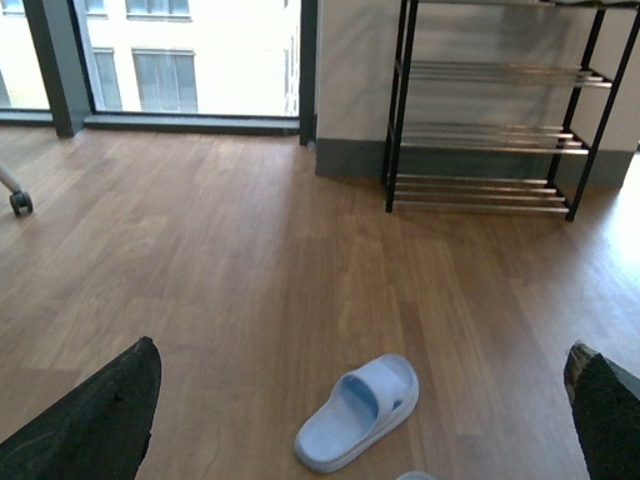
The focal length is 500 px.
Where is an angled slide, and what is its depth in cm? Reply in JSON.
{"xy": [373, 399], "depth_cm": 68.5}
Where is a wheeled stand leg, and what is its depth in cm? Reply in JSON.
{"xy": [20, 200], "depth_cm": 122.1}
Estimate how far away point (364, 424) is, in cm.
66.9
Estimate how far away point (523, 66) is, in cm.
122.0
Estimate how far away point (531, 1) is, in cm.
104.6
